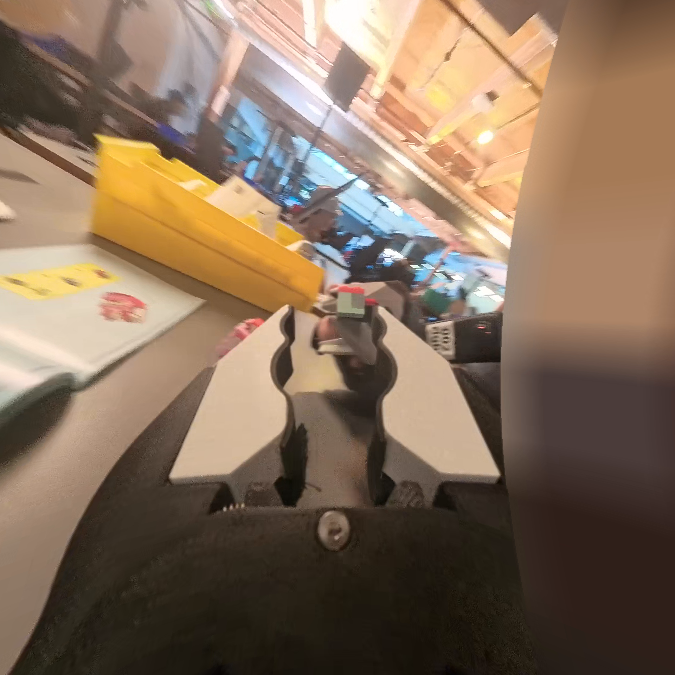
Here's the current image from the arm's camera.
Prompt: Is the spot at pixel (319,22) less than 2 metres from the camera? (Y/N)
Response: N

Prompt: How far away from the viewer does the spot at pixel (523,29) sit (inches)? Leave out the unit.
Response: 106.0

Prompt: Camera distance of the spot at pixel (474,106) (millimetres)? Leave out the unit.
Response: 3556

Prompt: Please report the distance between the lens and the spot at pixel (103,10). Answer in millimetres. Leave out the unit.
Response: 3552

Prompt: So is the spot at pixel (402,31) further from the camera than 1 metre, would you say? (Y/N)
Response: Y

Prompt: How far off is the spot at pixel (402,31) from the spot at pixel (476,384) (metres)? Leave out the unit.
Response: 4.598

